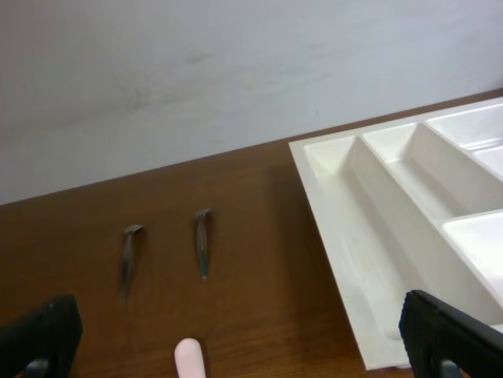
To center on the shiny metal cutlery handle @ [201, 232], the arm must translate left.
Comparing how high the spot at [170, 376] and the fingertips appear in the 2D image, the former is lower.
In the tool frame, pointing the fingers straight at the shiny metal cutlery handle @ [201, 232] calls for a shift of 52 mm to the left and 162 mm down.
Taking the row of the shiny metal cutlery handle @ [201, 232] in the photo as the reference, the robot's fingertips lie below it.
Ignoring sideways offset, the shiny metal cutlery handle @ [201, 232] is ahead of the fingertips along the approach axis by 287 mm.
